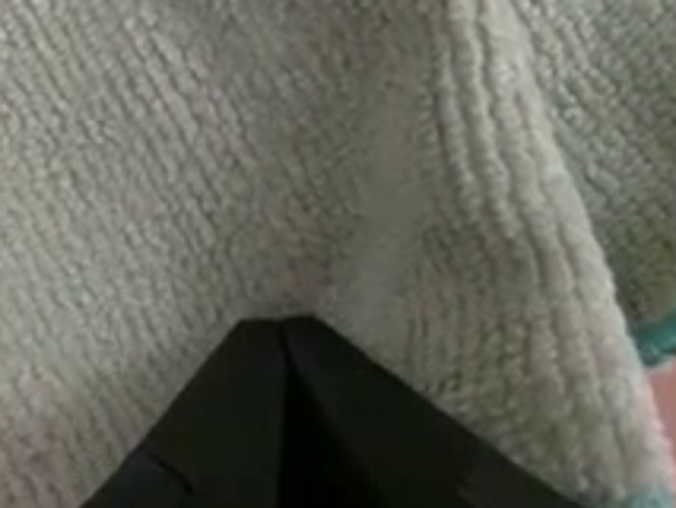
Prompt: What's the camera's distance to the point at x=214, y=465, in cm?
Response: 7.2 cm

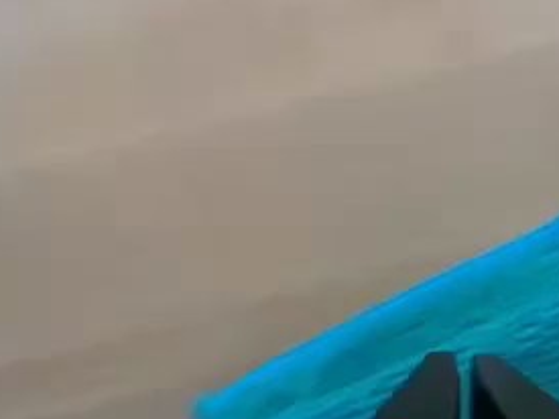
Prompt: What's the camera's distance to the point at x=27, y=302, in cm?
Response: 16.3 cm

